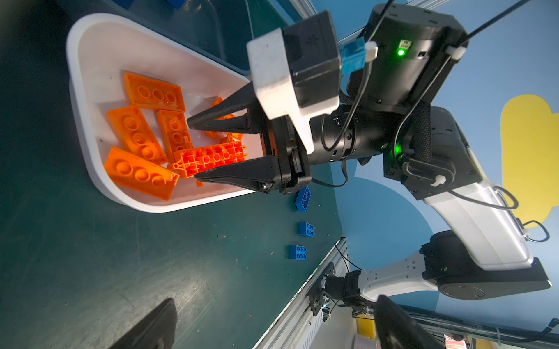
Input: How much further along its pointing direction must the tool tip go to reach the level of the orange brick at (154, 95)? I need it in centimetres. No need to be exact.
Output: 20 cm
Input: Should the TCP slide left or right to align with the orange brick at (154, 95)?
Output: left
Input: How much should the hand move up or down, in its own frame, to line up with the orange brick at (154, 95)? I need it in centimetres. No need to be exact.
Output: 8 cm up
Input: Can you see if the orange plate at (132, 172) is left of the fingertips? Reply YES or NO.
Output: YES
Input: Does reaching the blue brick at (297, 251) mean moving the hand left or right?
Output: right
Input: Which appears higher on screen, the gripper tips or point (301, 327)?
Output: the gripper tips
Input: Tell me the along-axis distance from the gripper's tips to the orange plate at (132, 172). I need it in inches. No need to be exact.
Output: 5 in
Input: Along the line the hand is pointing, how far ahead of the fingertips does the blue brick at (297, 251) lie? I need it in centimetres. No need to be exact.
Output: 31 cm
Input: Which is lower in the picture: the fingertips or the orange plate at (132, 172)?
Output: the fingertips
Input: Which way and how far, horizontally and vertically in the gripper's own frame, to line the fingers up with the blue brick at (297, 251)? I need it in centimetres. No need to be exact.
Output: 6 cm right, then 25 cm down
